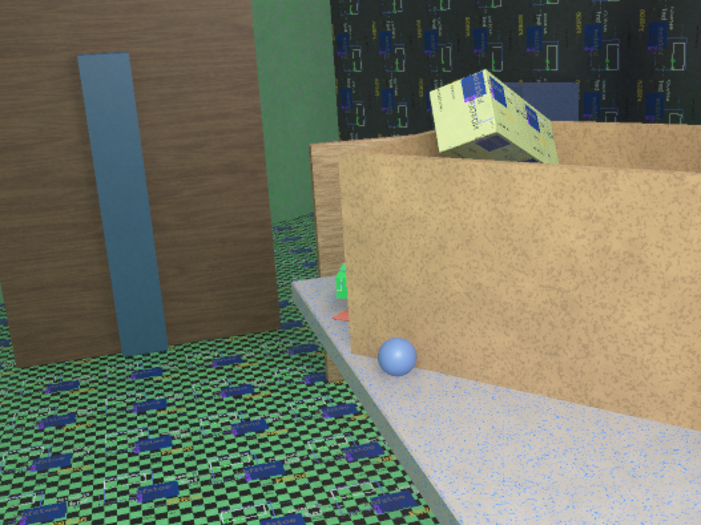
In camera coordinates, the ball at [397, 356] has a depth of 841 mm.
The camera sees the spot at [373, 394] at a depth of 826 mm.
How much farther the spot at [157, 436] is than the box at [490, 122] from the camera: 1475 mm.
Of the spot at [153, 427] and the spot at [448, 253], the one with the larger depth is the spot at [153, 427].
